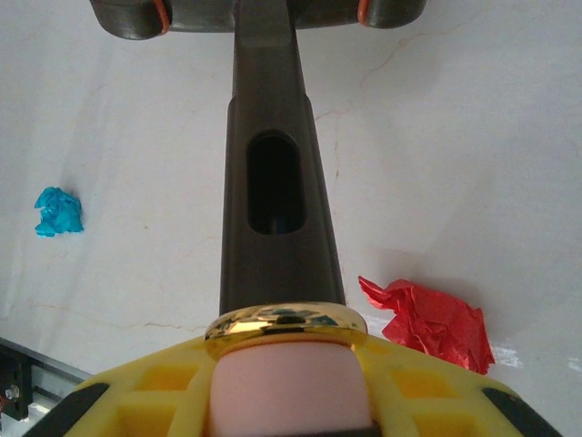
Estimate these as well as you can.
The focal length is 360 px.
> If you covered the right half of this photo with your hand, would most of the cyan scrap at (57, 211) still be visible?
yes
> Which of the cyan scrap at (57, 211) or the red scrap at (432, 323) would a wiper moving downward from the image's top border reach sooner?
the cyan scrap
> If the red scrap at (432, 323) tows the cyan scrap at (57, 211) behind it, which way is the pair heading in the image, right or left?
right
